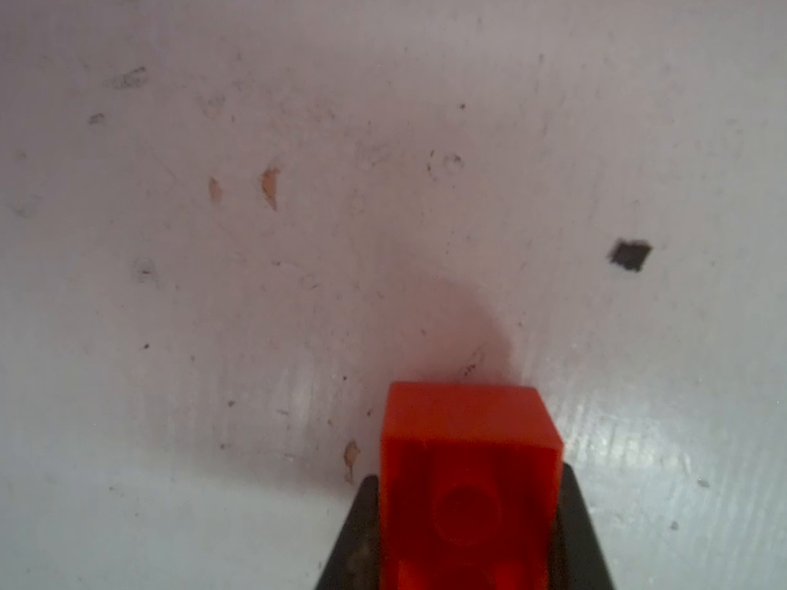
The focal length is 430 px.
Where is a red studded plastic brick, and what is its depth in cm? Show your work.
Location: (473, 446)
Edges: (380, 516), (552, 521)
Apparent size = sqrt((552 - 380)**2 + (521 - 516)**2) = 172 px
Real size ~ 3.0 cm
Distance from the camera = focal length * real size / apparent size = 430 * 3.0 / 172 = 7.5 cm
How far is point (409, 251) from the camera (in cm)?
9.4
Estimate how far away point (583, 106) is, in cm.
8.7
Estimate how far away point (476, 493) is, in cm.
7.4
